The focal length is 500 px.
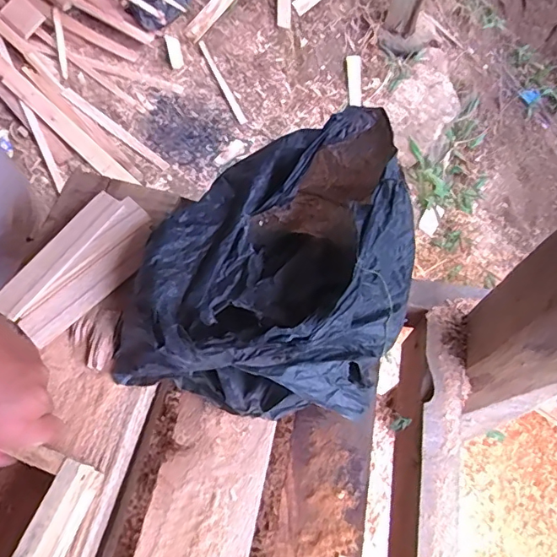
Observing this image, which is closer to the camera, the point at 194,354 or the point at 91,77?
the point at 194,354

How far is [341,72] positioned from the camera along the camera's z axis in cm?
160.2

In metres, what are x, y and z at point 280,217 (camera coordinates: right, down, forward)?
(0.002, -0.066, 0.537)

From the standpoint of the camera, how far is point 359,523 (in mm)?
438

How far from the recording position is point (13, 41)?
147.2 centimetres

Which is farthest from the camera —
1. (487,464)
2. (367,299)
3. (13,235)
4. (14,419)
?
(487,464)

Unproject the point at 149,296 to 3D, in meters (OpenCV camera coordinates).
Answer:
(-0.109, 0.015, 0.425)

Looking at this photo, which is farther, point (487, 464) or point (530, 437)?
point (530, 437)

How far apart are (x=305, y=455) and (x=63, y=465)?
206mm

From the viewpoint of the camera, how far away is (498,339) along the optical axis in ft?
1.536

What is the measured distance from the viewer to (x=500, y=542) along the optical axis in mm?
1000

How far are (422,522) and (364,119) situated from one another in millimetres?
387

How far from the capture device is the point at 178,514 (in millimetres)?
434

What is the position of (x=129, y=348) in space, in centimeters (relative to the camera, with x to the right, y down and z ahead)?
(-13.5, 6.3, 45.3)

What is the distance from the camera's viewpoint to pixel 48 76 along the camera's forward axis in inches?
58.06

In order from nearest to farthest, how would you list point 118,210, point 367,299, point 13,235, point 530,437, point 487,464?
point 367,299, point 118,210, point 13,235, point 487,464, point 530,437

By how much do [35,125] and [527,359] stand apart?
4.701 feet

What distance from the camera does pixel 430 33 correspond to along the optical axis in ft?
5.419

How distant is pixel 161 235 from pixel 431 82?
4.539 feet

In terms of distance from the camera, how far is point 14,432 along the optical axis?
0.372 meters

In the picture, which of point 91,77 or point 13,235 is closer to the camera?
point 13,235

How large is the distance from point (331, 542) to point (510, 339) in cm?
23.3

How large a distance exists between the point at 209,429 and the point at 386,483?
393 millimetres
